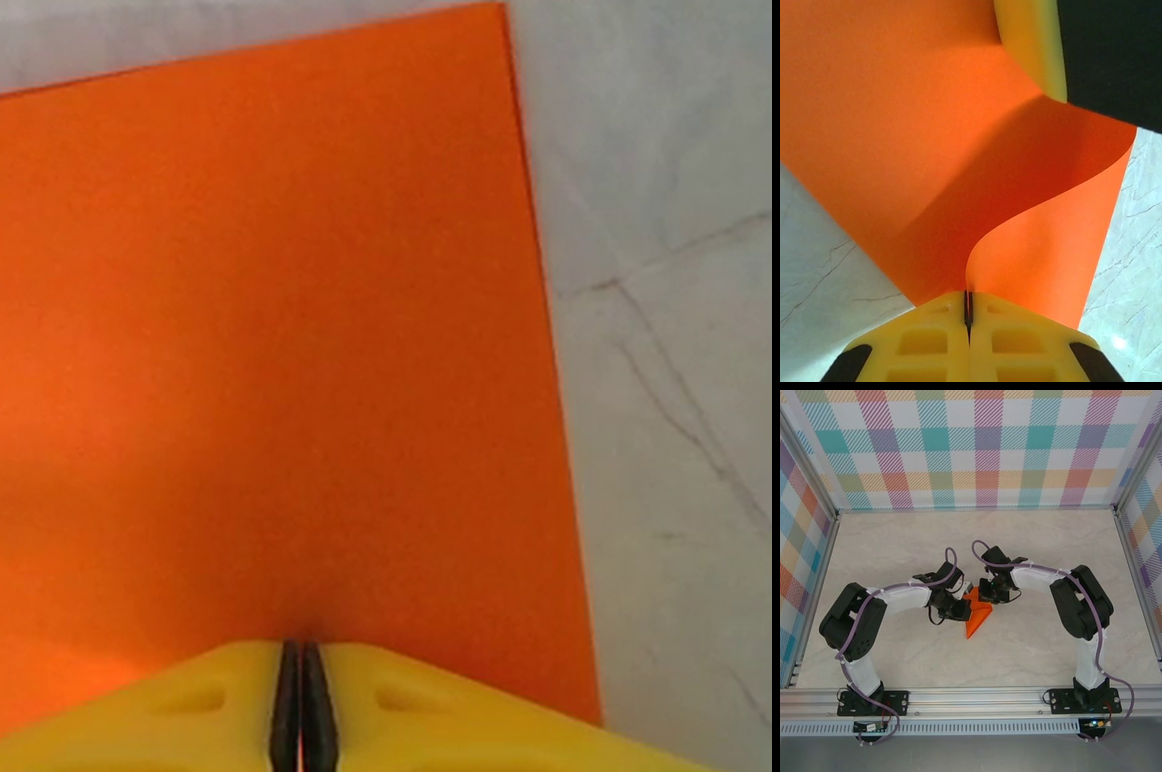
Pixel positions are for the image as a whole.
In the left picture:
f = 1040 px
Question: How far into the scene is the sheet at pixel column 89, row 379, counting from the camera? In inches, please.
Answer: The sheet at pixel column 89, row 379 sits about 3.3 in away.

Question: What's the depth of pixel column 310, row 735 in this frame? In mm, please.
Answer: Depth: 85 mm.

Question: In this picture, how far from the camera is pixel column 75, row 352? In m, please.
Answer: It's 0.084 m away.

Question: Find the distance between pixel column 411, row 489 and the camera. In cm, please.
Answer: Estimated at 8.2 cm.

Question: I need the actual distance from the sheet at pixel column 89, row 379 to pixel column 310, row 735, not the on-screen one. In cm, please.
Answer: Close to 3.4 cm.

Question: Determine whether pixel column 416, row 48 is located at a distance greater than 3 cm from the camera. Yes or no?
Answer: yes

